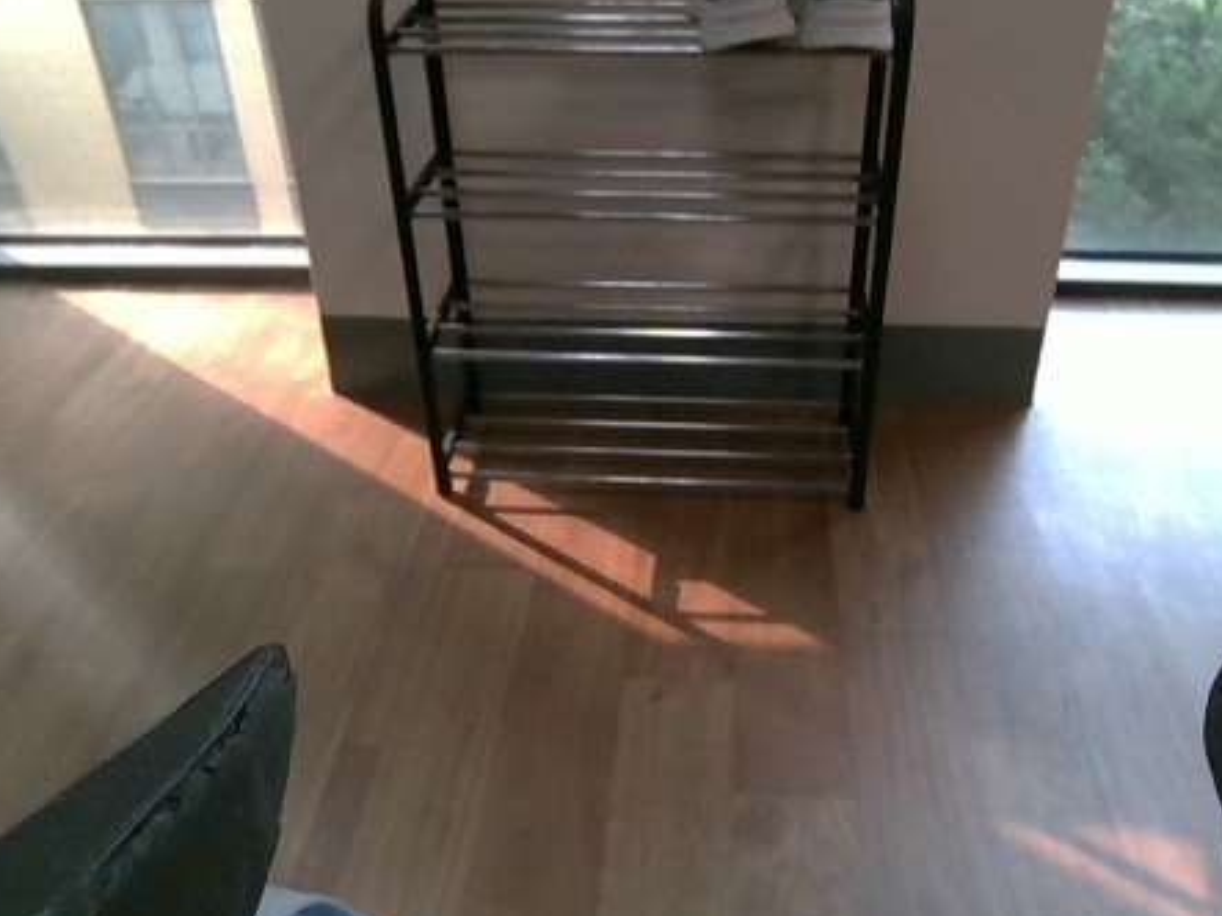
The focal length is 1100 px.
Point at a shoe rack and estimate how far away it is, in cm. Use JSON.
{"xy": [641, 412], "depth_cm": 134.2}
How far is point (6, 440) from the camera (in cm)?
128.9
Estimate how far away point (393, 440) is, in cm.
128.5
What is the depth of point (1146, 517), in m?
1.159
